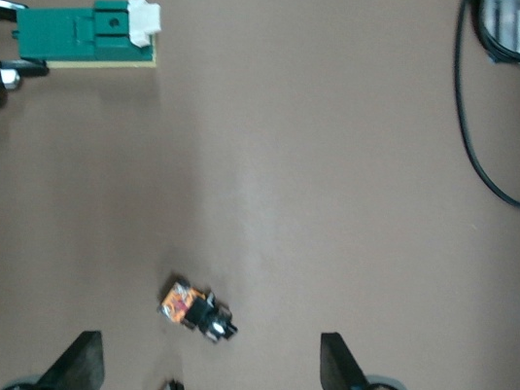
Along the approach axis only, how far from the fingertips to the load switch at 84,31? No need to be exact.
20 cm
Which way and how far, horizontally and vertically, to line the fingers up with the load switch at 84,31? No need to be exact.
left: 13 cm / up: 20 cm
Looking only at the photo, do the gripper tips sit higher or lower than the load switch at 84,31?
lower
